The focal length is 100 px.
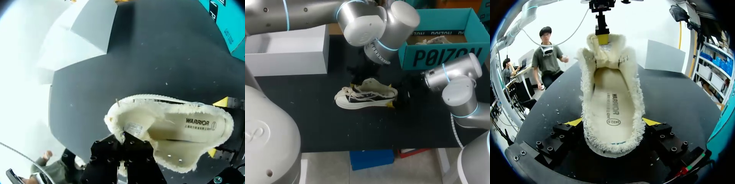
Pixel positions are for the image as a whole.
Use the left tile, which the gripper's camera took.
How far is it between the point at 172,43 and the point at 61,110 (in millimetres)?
475

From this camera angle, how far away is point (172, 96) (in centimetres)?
18.1

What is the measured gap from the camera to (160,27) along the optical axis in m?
0.209

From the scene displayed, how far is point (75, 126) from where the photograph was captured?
0.985ft

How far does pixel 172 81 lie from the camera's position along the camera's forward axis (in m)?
0.184

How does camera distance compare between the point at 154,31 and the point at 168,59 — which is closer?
the point at 168,59

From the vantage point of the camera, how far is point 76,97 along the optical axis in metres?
0.313

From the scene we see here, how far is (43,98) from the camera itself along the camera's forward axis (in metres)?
0.821

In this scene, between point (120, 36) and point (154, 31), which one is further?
point (120, 36)

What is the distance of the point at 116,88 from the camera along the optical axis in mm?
243

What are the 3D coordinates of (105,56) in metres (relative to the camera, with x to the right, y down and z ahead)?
(-0.052, -0.110, 0.277)

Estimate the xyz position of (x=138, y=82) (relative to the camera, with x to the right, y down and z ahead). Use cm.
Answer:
(3.8, -2.2, 21.9)

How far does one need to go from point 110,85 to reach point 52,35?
1.562 ft

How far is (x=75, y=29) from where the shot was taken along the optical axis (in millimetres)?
159

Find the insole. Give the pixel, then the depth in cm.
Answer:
(191, 124), 13.6 cm

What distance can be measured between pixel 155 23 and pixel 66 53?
289mm

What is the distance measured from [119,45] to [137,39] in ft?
0.185

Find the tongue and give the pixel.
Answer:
[125, 127]

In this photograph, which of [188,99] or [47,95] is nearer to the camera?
[188,99]
